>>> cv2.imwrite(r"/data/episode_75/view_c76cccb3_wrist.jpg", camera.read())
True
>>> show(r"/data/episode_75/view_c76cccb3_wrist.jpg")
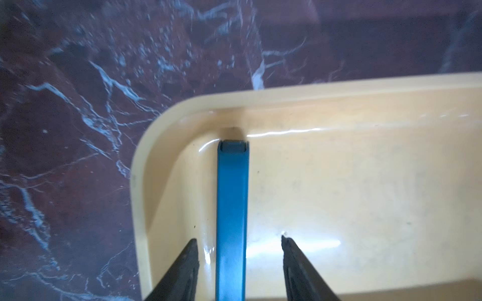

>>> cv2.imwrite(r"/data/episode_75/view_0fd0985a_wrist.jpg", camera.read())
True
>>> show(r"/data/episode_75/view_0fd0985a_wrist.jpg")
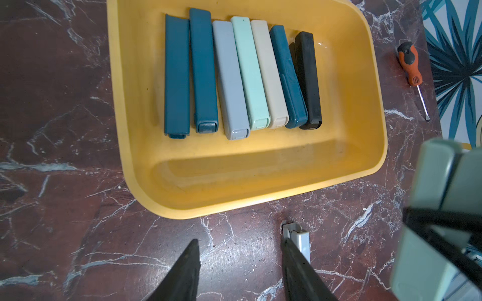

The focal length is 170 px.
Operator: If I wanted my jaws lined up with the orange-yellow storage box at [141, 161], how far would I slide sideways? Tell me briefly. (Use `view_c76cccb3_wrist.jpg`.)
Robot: Close to 5.9 cm left.
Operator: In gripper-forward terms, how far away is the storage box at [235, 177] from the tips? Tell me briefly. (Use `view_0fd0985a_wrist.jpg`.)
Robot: About 13.3 cm, forward only.
